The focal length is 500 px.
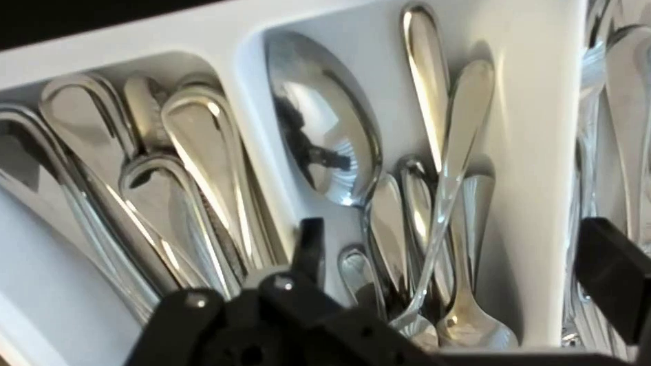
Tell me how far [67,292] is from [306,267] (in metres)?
0.117

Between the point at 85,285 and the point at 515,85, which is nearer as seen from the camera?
the point at 515,85

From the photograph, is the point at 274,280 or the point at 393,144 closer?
the point at 274,280

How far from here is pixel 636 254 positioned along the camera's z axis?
0.127 meters

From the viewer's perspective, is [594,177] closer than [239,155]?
No

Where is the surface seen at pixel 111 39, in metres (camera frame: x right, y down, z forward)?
(-0.059, -0.040, 0.145)

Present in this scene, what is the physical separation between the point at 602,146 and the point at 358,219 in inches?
4.06

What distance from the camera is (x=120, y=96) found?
0.563ft

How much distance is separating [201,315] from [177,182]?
0.086 m

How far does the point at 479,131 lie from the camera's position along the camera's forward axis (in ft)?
0.606

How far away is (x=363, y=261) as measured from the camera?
0.208 meters

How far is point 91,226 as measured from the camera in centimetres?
19.0

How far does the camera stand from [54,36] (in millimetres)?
167

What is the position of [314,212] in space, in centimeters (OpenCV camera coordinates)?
(-0.4, 1.1, 19.2)

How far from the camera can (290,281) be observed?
0.119 metres

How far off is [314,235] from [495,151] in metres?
0.086

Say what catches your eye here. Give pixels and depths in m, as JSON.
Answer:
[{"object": "tray", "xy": [125, 33], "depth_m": 0.144}]

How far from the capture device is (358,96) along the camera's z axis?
0.179 metres
